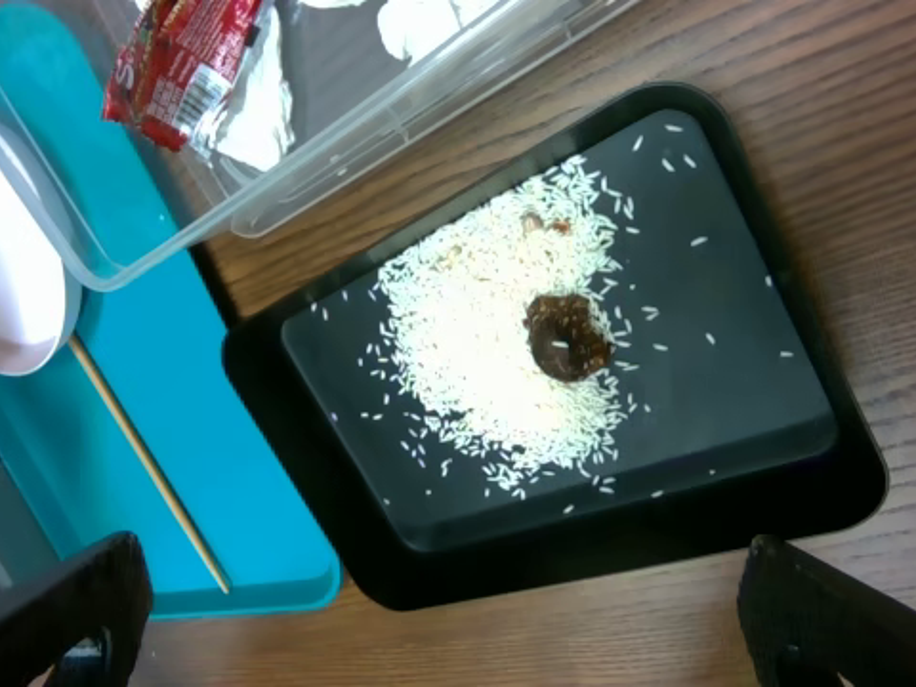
Centering the tool tip on the teal tray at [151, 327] calls for a sideways translation of 19.3 centimeters left.
Ignoring sideways offset, the teal tray is ahead of the fingertips along the gripper's pointing direction by 30.1 centimeters.
